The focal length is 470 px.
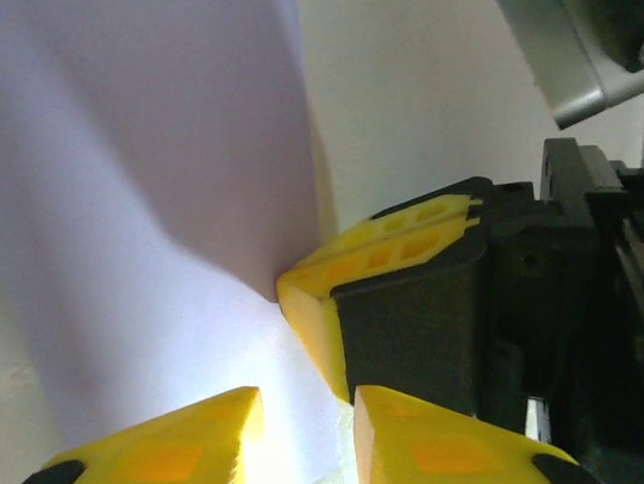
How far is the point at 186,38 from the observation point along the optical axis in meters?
0.11

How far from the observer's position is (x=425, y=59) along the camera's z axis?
0.16m

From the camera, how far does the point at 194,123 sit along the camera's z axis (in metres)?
0.12

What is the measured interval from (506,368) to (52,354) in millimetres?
112

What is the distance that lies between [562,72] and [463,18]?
9.1 cm

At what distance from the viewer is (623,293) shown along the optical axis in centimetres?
9.5

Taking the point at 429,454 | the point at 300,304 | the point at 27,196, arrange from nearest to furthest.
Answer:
the point at 429,454 < the point at 27,196 < the point at 300,304

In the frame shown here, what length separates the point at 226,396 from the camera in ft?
0.28

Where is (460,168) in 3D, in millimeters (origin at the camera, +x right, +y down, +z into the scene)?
(54, -29, 187)

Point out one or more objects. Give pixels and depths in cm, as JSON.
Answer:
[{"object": "paper", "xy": [95, 187], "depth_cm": 11.1}]

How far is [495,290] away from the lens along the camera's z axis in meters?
0.11

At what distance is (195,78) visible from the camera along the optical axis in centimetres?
11.6

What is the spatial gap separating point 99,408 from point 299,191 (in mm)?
85

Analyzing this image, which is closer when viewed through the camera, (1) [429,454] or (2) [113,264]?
(1) [429,454]

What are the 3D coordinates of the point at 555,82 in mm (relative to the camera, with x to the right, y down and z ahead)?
(43, -29, 88)

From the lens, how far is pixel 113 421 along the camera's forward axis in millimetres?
133

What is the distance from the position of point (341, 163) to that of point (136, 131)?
6.5 cm

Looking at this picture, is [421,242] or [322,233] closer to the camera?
[421,242]
